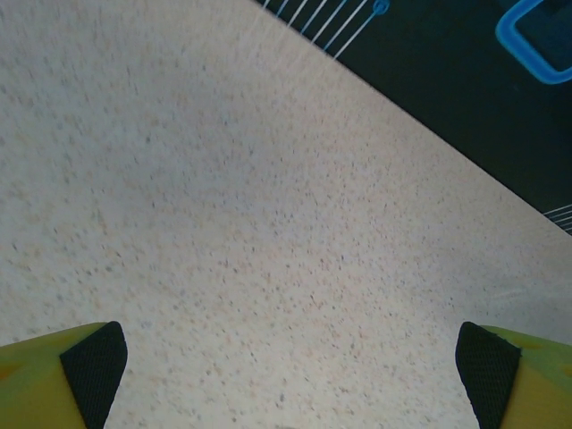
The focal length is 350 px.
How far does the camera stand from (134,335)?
23.3 cm

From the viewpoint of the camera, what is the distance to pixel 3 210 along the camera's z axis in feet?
0.717

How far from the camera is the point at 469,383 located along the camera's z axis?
87 mm

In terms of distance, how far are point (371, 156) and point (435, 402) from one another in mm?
280

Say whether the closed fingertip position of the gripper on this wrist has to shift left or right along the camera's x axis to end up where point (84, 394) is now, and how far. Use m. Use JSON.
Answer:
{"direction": "left", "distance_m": 0.046}

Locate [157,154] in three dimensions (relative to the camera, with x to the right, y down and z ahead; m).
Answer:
(-0.106, -0.049, 0.287)

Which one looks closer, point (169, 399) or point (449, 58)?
point (169, 399)

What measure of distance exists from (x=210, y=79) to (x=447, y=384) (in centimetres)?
40.1

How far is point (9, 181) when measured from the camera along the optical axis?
0.740 ft

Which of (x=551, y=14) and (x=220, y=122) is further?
(x=551, y=14)

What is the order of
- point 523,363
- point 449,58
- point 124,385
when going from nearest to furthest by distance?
point 523,363
point 124,385
point 449,58

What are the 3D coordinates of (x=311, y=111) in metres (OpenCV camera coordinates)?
(0.030, -0.119, 0.403)

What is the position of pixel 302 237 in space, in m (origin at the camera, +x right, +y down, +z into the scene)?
(0.016, 0.022, 0.335)

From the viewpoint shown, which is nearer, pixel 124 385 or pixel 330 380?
pixel 124 385

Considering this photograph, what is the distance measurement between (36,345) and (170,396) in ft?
0.603

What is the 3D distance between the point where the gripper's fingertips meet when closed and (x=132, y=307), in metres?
0.183

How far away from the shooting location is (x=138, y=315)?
0.783 feet

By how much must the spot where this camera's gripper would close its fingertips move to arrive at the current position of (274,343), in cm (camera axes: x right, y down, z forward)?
(-1.0, 7.2, 19.1)

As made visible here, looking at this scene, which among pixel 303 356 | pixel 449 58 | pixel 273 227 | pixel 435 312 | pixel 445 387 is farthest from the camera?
pixel 449 58

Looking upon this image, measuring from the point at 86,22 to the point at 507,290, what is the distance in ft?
1.940

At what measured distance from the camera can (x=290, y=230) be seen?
330 mm

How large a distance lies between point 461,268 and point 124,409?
0.410 metres

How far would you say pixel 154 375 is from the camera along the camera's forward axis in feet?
0.758

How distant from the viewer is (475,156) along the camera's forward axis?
56.4cm

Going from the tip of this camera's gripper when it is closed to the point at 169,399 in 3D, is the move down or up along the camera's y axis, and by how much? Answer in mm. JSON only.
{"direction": "down", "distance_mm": 90}

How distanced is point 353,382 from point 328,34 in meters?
0.402

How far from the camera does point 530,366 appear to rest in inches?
2.60
